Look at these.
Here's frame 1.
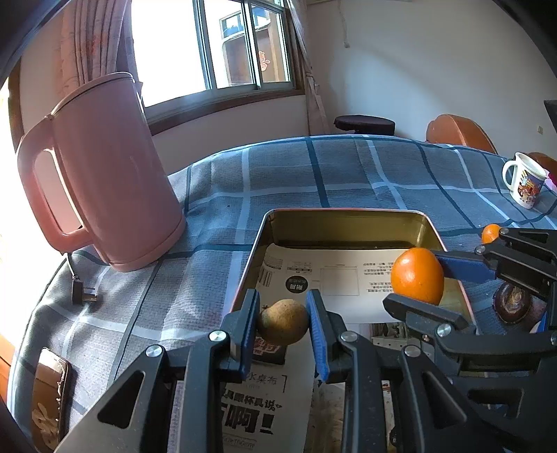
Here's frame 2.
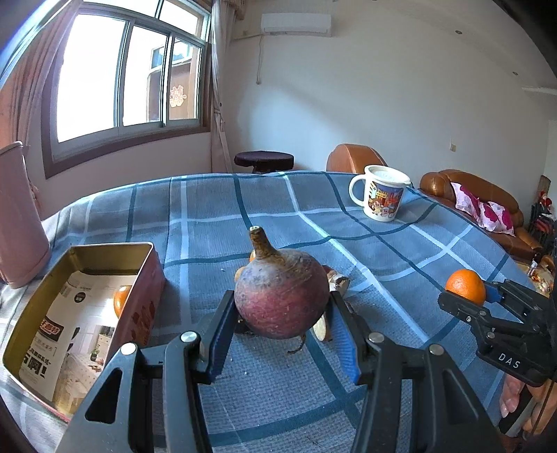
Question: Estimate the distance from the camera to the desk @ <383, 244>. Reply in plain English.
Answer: Approximately 32.9 centimetres.

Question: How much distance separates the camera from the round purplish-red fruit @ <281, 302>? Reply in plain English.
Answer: Estimated at 9.0 centimetres.

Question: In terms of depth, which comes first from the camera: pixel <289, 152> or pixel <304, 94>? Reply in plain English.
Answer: Closer: pixel <304, 94>

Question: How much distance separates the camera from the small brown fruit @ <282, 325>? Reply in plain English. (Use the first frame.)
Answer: Roughly 9.4 centimetres from the viewpoint.

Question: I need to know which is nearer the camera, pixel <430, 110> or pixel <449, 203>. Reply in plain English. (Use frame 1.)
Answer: It's pixel <449, 203>.

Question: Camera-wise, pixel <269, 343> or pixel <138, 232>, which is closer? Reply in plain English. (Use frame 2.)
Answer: Should be pixel <269, 343>.

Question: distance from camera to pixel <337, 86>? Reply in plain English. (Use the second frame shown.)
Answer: 191.1 centimetres.

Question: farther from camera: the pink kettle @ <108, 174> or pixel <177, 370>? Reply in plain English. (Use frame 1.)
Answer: I think the pink kettle @ <108, 174>.

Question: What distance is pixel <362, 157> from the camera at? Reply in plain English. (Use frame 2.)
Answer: Estimated at 127.9 centimetres.

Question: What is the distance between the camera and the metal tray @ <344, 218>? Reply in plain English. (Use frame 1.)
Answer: 18.5 centimetres.

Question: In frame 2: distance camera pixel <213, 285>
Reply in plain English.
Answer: Approximately 22.3 centimetres.

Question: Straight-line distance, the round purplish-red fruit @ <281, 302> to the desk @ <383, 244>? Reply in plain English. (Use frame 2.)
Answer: I get 29.5 centimetres.

